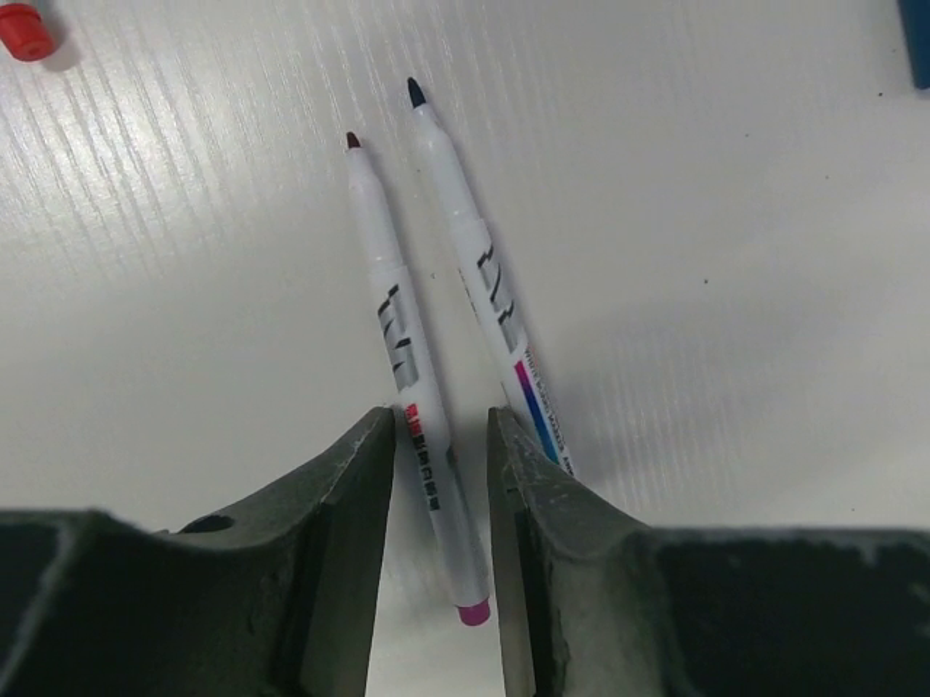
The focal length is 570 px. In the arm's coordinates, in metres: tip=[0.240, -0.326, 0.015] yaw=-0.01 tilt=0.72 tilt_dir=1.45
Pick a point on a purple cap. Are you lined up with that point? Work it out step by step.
Purple cap: at (472, 616)
Where the gripper would land, going straight down: (467, 422)
Offset right in the picture ≈ 0.002 m
Offset up in the picture ≈ -0.059 m
Picture right, in the arm's axes = (cos(yaw), sin(yaw)) = (cos(-0.01), sin(-0.01)) = (1.000, -0.010)
Picture up, in the arm's axes = (-sin(yaw), cos(yaw)) = (0.010, 1.000)
Move = offset right × picture right + offset up × picture up = 0.002 × (1.000, -0.010) + (-0.059) × (0.010, 1.000) = (0.001, -0.059) m
New position = tip + move = (0.240, -0.326) + (0.001, -0.059) = (0.241, -0.385) m
Length of the move = √(0.001² + (-0.059)²) = 0.059 m
Lined up (within 0.02 m)? 0.059 ≥ 0.02, so no
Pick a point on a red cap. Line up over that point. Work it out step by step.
Red cap: at (26, 39)
Where the gripper would land, going straight down: (467, 422)
Offset right in the picture ≈ -0.098 m
Offset up in the picture ≈ 0.091 m
Picture right, in the arm's axes = (cos(yaw), sin(yaw)) = (cos(-0.01), sin(-0.01)) = (1.000, -0.010)
Picture up, in the arm's axes = (-sin(yaw), cos(yaw)) = (0.010, 1.000)
Move = offset right × picture right + offset up × picture up = -0.098 × (1.000, -0.010) + 0.091 × (0.010, 1.000) = (-0.097, 0.092) m
New position = tip + move = (0.240, -0.326) + (-0.097, 0.092) = (0.143, -0.234) m
Length of the move = √((-0.097)² + 0.092²) = 0.134 m
Lined up already (within 0.02 m)? 0.134 ≥ 0.02, so no
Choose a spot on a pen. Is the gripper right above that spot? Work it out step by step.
Pen: at (393, 289)
Where the gripper would land, going straight down: (467, 422)
Offset right in the picture ≈ -0.019 m
Offset up in the picture ≈ 0.035 m
Picture right, in the arm's axes = (cos(yaw), sin(yaw)) = (cos(-0.01), sin(-0.01)) = (1.000, -0.010)
Picture up, in the arm's axes = (-sin(yaw), cos(yaw)) = (0.010, 1.000)
Move = offset right × picture right + offset up × picture up = -0.019 × (1.000, -0.010) + 0.035 × (0.010, 1.000) = (-0.019, 0.035) m
New position = tip + move = (0.240, -0.326) + (-0.019, 0.035) = (0.221, -0.291) m
Length of the move = √((-0.019)² + 0.035²) = 0.040 m
Lined up (within 0.02 m)? 0.040 ≥ 0.02, so no
